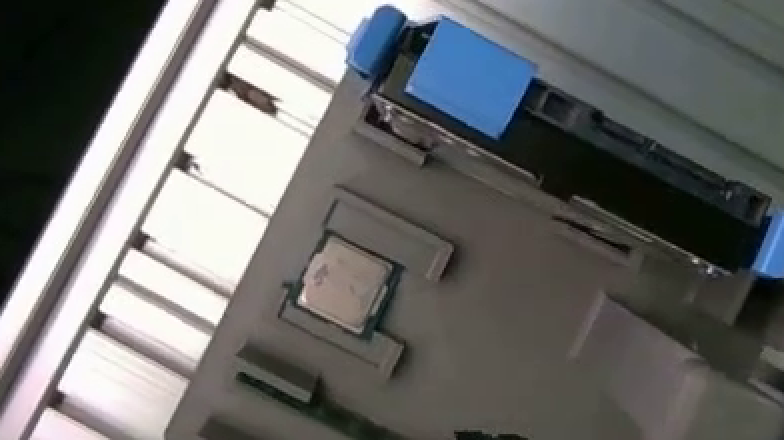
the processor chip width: 3.4 cm
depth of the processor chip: 33.2 cm
